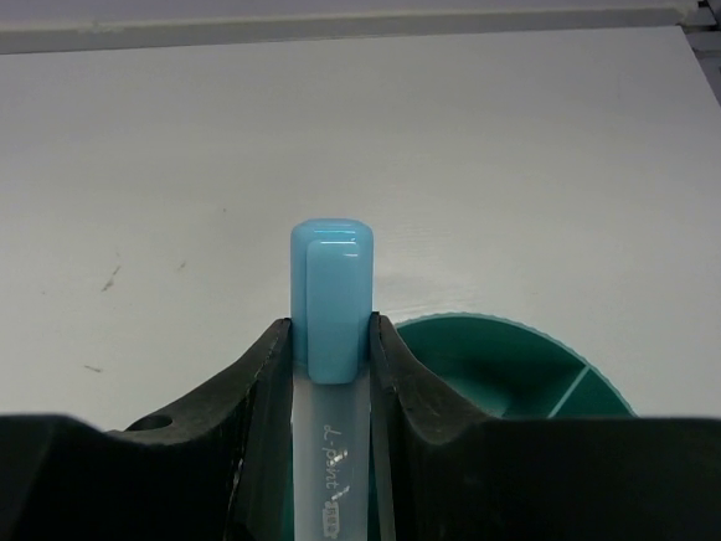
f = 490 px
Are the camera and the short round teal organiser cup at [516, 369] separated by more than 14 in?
No.
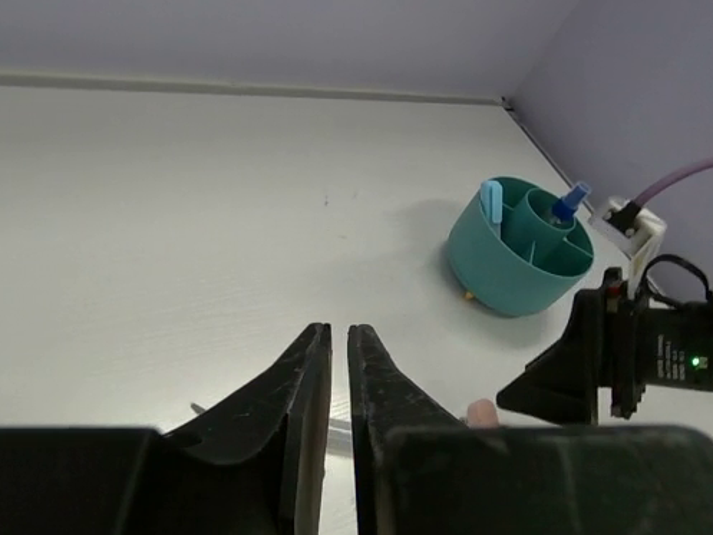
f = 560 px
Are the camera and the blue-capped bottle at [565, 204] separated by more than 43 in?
No.
